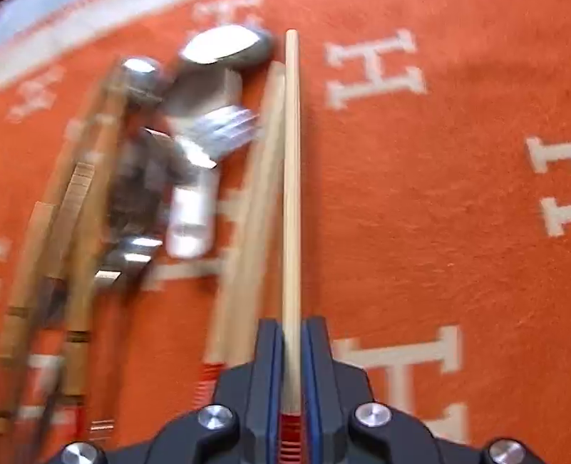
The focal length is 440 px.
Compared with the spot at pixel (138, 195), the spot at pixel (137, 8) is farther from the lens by 0.095 meters.
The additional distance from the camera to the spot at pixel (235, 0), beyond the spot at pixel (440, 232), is 0.094 meters.
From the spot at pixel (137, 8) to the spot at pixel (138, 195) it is 0.188 meters.
